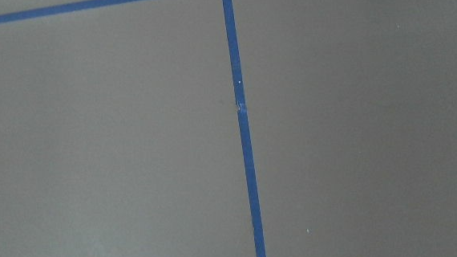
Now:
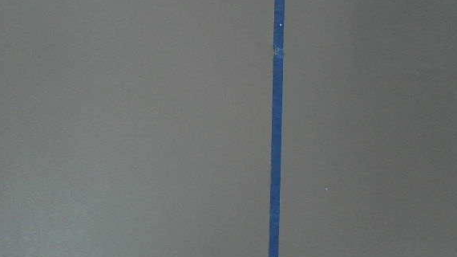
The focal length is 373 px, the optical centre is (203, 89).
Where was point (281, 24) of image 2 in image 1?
[239, 81]
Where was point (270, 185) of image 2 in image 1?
[253, 234]
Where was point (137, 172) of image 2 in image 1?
[128, 236]
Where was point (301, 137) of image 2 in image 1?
[275, 184]
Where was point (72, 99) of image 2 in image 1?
[61, 175]
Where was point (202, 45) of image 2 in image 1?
[170, 110]
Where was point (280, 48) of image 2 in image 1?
[242, 103]
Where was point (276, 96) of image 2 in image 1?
[245, 149]
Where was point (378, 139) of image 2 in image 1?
[349, 177]
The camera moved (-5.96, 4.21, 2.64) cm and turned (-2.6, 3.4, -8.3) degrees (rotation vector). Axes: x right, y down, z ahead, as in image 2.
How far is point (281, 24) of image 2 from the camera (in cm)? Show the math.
Match in image 1: (239, 81)
Lens distortion: small
Without the rotation = (239, 81) rotated by (2.6, -3.4, 8.3) degrees = (219, 68)
Disparity in x = 219 − 281 = -62 px
Pixels from centre = 219 − 203 = 16 px
Depth = (focal length × move right − pixels from centre × move ahead) / disparity = (373 × (-5.96) − 16 × 2.64) / (-62) = (-2223.08 − 42.24) / (-62) = -2265.32 / (-62) = 36.5 cm
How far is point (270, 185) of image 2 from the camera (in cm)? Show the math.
Match in image 1: (253, 234)
Lens distortion: small
Without the rotation = (253, 234) rotated by (2.6, -3.4, 8.3) degrees = (210, 218)
Disparity in x = 210 − 270 = -60 px
Pixels from centre = 210 − 203 = 7 px
Depth = (focal length × move right − pixels from centre × move ahead) / disparity = (373 × (-5.96) − 7 × 2.64) / (-60) = (-2223.08 − 18.48) / (-60) = -2241.56 / (-60) = 37.4 cm
